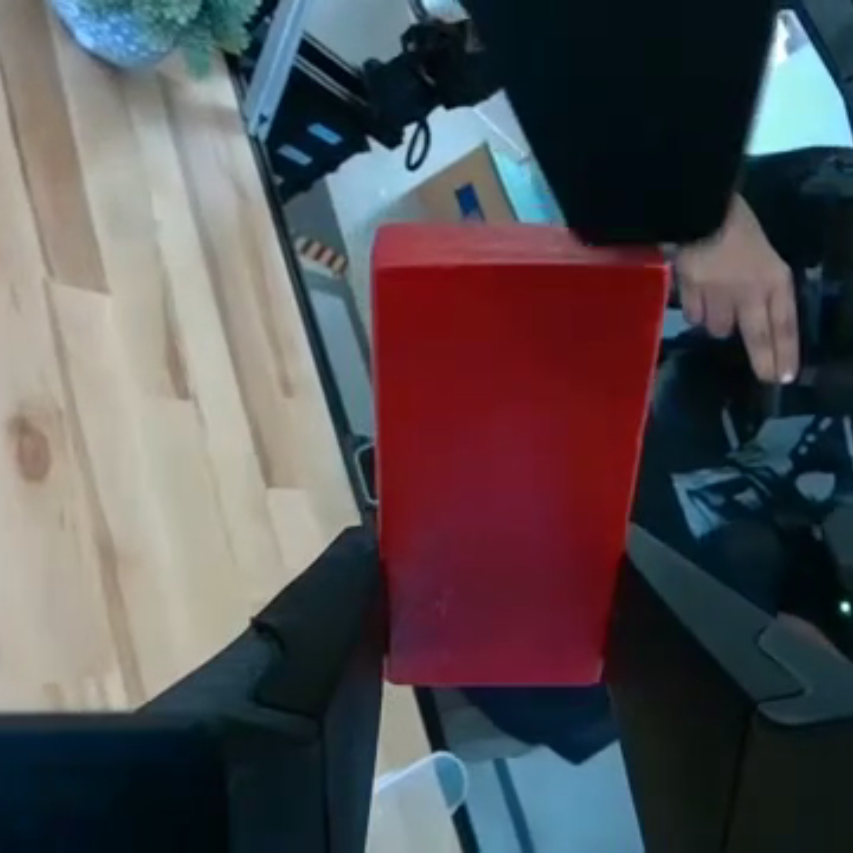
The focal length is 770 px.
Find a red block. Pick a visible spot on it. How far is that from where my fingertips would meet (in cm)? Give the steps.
Where the fingertips would meet: at (493, 568), depth ~ 11.0 cm
Red block: at (520, 316), depth ~ 8.0 cm
Forward = object depth - fingertip depth = 8.0 - 11.0 = -3.0 cm
Right of the fingertips ~ 0.0 cm
Down from the fingertips ~ -3.1 cm
Total distance = sqrt(forward**2 + right**2 + down**2) = sqrt((-3.0)**2 + 0.0**2 + (-3.1)**2) = 4.3 cm
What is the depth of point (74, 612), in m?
0.354
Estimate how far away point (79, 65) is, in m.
0.510
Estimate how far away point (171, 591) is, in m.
0.404
